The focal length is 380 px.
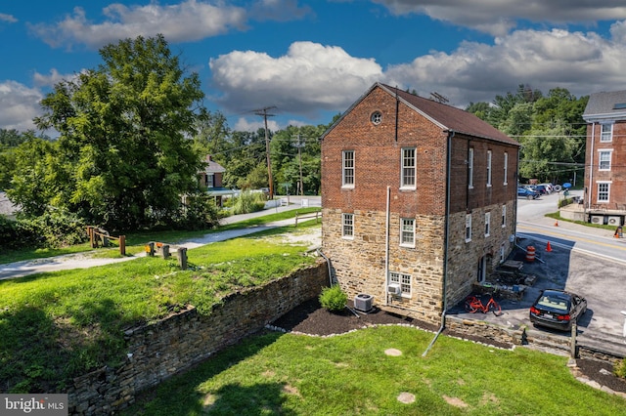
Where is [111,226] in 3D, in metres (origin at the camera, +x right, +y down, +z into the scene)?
(-15.07, 1.35, 28.52)

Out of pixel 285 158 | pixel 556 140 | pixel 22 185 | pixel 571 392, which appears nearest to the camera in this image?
pixel 571 392

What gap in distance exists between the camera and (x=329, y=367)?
45.0ft

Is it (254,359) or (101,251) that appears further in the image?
(101,251)

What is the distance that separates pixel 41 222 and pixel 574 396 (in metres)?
28.3

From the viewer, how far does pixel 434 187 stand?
58.6 ft

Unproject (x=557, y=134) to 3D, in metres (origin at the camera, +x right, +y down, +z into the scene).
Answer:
(39.25, -11.88, 61.47)

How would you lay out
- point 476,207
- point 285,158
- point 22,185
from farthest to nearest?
1. point 285,158
2. point 22,185
3. point 476,207

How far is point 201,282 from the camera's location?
1545cm

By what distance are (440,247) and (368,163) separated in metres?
5.55

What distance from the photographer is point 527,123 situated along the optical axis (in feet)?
245

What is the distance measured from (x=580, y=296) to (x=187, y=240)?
23.6m

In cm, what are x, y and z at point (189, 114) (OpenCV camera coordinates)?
(-994, -750, 3069)

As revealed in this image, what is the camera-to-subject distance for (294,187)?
2803 inches

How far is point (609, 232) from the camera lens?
109ft

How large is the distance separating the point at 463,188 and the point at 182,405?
15480 millimetres

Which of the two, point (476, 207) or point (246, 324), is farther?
point (476, 207)

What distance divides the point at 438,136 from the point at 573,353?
10259 millimetres

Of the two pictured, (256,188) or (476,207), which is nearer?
(476,207)

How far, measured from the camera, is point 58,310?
12164mm

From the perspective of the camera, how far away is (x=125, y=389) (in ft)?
38.8

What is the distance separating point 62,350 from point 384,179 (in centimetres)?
1477

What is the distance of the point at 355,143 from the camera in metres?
20.2
